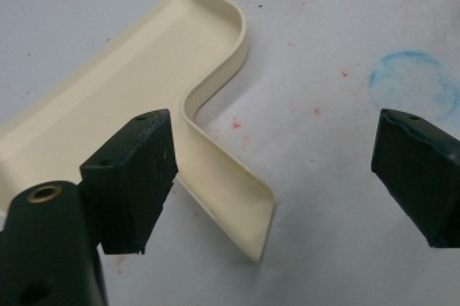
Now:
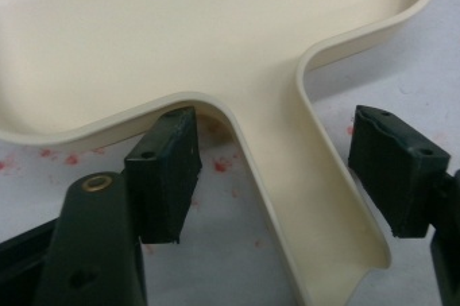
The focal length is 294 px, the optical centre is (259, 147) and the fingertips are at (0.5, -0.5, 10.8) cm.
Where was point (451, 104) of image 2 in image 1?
[294, 83]
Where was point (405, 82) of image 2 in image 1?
[262, 84]
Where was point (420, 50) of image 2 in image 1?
[265, 61]
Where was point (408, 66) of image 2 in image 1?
[262, 74]
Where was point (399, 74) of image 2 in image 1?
[259, 81]
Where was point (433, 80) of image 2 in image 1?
[279, 74]
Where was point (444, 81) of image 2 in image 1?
[285, 72]
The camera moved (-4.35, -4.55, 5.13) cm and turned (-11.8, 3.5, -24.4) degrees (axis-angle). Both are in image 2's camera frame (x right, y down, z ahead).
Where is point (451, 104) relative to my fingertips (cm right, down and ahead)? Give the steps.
Match in image 1: (294, 83)
Lens distortion: small
Corrected for the turn = (294, 83) rotated by (11.8, -3.5, 24.4) degrees = (316, 37)
Parallax in x = 316 - 451 = -135 px
Pixels from centre = 316 - 259 = 57 px
Depth = (focal length · move right - pixels from centre · move ahead) / parallax = (294 · (-4.35) - 57 · 5.13) / (-135) = (-1278.9 - 292.41) / (-135) = -1571.31 / (-135) = 11.6 cm
Right of the camera = (x - centre x) · depth / focal length = (451 - 259) · 11.6 / 294 = 7.6 cm
Down from the camera = (y - centre y) · depth / focal length = (104 - 147) · 11.6 / 294 = -1.7 cm
From the fingertips = (right, down, depth) - fingertips = (7.6, -1.7, 11.6) - (0.5, -0.5, 10.8) = (7.1, -1.2, 0.8) cm
Between the fingers? no
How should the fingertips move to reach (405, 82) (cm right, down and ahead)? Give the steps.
Match in image 1: (262, 84)
Lens distortion: small
Corrected for the turn = (262, 84) rotated by (11.8, -3.5, 24.4) degrees = (285, 22)
Parallax in x = 285 - 405 = -120 px
Pixels from centre = 285 - 259 = 26 px
Depth = (focal length · move right - pixels from centre · move ahead) / parallax = (294 · (-4.35) - 26 · 5.13) / (-120) = (-1278.9 - 133.38) / (-120) = -1412.28 / (-120) = 11.8 cm
Right of the camera = (x - centre x) · depth / focal length = (405 - 259) · 11.8 / 294 = 5.9 cm
Down from the camera = (y - centre y) · depth / focal length = (82 - 147) · 11.8 / 294 = -2.6 cm
From the fingertips = (right, down, depth) - fingertips = (5.9, -2.6, 11.8) - (0.5, -0.5, 10.8) = (5.4, -2.1, 1.0) cm
Between the fingers? no
